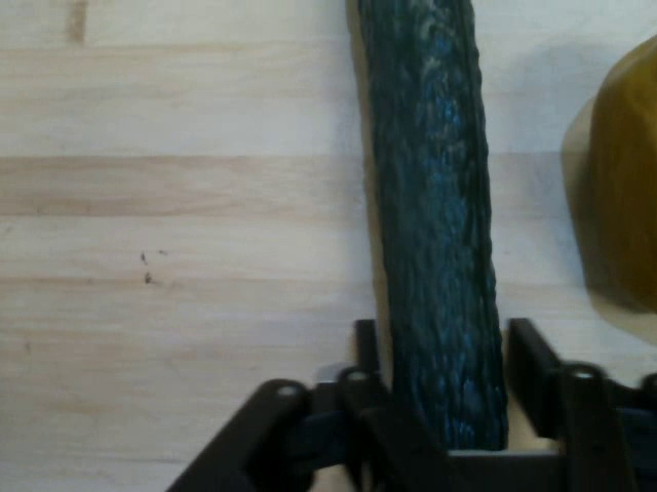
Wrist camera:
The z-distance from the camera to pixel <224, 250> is 22.4 centimeters.
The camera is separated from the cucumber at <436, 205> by 18.5 centimeters.
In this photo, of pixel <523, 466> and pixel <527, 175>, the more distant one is pixel <527, 175>.
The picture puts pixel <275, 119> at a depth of 23.4 centimeters.
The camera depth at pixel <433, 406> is 17.5 centimeters.
